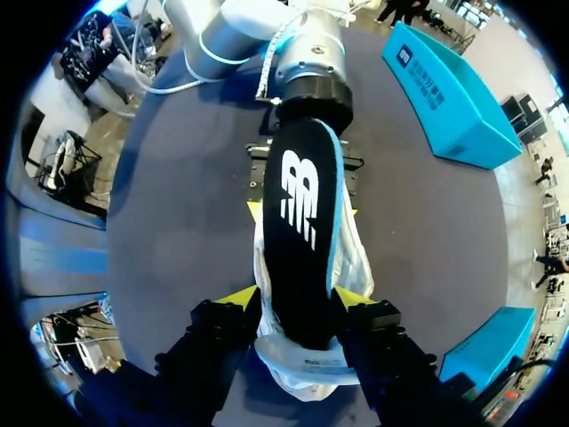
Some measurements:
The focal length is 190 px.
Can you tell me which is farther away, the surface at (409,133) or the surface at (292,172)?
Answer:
My answer is the surface at (409,133).
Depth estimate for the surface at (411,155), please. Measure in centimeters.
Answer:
Somewhere near 27.7 centimetres.
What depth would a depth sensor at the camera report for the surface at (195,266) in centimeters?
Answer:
Its depth is about 22.0 centimetres.
